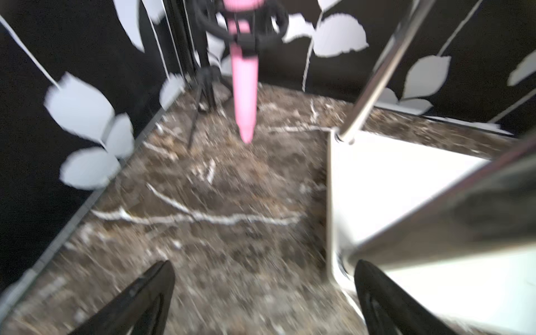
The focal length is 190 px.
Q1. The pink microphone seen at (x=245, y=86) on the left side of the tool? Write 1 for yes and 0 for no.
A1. 1

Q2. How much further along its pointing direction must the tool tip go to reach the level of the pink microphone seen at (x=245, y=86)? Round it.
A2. About 0.19 meters along the axis.

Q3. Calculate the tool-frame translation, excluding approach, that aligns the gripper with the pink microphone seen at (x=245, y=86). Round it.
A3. Move the gripper 0.02 meters left and 0.06 meters up.

